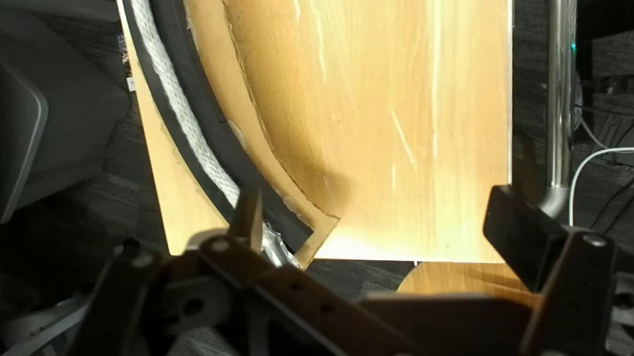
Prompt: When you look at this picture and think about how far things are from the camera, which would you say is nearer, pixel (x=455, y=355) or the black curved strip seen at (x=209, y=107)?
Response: pixel (x=455, y=355)

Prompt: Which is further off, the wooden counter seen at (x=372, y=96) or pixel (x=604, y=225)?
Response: pixel (x=604, y=225)

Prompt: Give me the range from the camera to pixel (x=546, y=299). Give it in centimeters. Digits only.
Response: 9

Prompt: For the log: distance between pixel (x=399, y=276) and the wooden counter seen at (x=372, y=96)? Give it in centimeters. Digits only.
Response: 113

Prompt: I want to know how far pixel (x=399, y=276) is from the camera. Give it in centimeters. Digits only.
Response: 147

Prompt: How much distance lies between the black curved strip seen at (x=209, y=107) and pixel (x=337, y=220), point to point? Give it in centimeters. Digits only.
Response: 19

